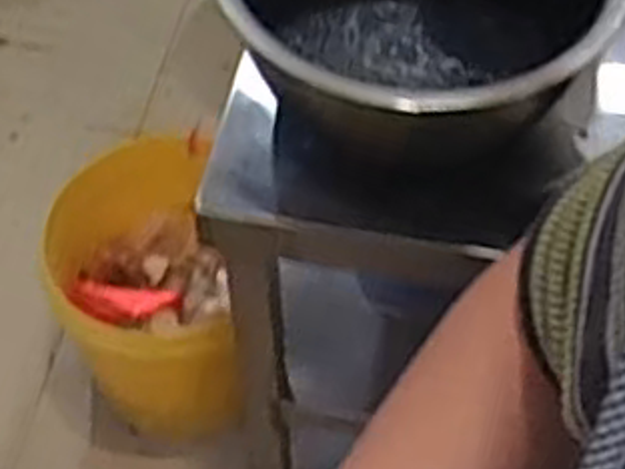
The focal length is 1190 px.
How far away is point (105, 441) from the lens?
1.577m

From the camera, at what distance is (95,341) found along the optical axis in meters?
1.372

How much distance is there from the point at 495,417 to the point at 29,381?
1.281 m

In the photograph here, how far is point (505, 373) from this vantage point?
17.31 inches

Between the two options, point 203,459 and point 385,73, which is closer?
point 385,73

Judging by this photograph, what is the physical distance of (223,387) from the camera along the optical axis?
1.402 metres

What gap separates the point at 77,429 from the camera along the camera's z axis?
1.604 m

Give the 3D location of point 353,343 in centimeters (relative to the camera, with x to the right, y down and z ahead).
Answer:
(3.8, 10.0, 110.1)

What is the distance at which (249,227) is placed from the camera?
0.891m

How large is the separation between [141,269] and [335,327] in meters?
0.558

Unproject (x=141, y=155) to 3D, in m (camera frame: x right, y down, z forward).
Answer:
(-0.213, -0.099, 1.499)

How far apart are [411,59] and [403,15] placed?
48 mm

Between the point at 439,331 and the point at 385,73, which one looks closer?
the point at 439,331

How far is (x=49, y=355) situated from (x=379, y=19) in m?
0.902

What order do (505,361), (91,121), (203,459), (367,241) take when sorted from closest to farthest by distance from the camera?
(505,361) → (367,241) → (203,459) → (91,121)

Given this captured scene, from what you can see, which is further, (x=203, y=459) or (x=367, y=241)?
(x=203, y=459)

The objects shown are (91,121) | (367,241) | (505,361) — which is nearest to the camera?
(505,361)

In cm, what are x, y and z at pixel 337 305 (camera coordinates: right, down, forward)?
(2.3, 6.4, 107.6)

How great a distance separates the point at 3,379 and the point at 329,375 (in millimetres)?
664

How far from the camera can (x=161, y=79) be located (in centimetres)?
188.5

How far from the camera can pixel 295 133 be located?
931mm

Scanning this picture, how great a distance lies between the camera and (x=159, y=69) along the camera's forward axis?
1.887 m

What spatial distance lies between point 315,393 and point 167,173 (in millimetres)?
483
